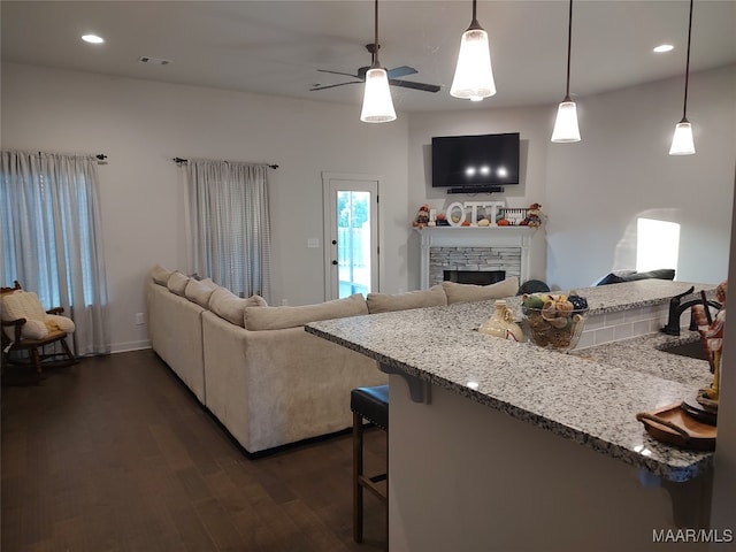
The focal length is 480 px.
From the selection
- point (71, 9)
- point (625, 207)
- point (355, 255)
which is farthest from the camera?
point (355, 255)

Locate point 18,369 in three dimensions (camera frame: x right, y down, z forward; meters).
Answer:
(-3.32, 0.89, 4.60)

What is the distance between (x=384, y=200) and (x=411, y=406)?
5.85m

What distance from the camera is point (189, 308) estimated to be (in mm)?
3787

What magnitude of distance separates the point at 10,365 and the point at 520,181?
6.45 meters

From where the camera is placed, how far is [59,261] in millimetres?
4930

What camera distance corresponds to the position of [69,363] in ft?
15.7

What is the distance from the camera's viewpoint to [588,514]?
1018mm

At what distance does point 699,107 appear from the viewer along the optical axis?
5.15 metres

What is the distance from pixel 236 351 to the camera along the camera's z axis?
9.53 ft

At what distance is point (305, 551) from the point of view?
2076mm

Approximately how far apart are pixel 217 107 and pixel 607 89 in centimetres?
476

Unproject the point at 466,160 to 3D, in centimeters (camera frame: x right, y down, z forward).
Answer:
(141, -166, 696)

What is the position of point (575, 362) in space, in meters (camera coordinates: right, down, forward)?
(0.52, 0.22, 1.22)

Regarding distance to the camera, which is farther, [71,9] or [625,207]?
[625,207]

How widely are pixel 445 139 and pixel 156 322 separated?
4.59m

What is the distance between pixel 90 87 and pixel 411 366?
211 inches

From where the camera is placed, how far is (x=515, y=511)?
3.90 feet

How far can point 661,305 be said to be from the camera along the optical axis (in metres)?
2.24

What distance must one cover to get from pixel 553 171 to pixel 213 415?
18.0ft

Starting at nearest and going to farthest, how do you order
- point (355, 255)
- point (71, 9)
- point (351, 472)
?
1. point (351, 472)
2. point (71, 9)
3. point (355, 255)

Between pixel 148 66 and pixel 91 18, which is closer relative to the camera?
pixel 91 18

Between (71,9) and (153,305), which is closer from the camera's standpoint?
(71,9)
